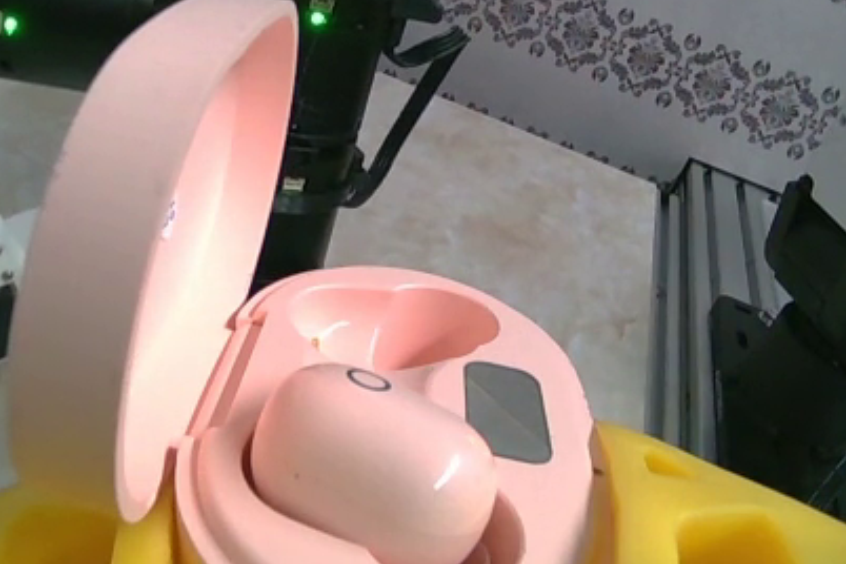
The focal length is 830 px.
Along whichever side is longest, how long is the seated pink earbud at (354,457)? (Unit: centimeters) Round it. approx. 2 cm
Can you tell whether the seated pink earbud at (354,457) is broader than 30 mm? no
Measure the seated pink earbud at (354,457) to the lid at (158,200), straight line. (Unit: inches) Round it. approx. 1 in
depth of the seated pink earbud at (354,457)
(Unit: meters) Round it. approx. 0.07 m
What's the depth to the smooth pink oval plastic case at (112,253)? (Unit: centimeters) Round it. approx. 6 cm
